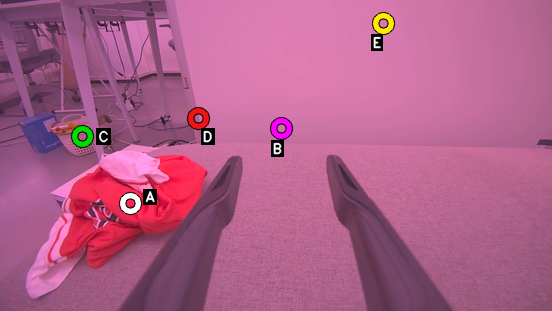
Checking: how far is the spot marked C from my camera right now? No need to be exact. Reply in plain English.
The spot marked C sits 109 centimeters from the camera.
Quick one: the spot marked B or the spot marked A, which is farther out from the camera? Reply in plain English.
Looking at the spot marked A and the spot marked B, the one further back is the spot marked B.
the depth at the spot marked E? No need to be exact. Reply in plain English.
The picture puts the spot marked E at a depth of 52 centimeters.
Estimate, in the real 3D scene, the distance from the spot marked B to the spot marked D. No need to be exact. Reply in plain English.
distance from the spot marked B to the spot marked D is roughly 29 centimeters
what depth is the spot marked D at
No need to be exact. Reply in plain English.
The distance from the camera to the spot marked D is 73 centimeters.
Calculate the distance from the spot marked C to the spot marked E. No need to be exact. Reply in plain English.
The vector from the spot marked C to the spot marked E has a length of 145 centimeters.
